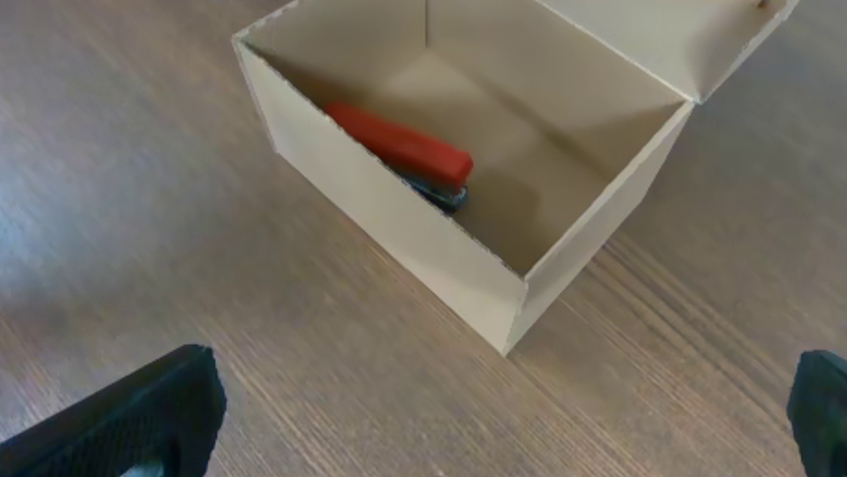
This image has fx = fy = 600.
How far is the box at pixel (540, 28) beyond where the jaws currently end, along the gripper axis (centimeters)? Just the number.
27.5

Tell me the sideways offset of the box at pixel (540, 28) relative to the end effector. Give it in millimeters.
right 17

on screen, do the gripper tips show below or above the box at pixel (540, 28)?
below

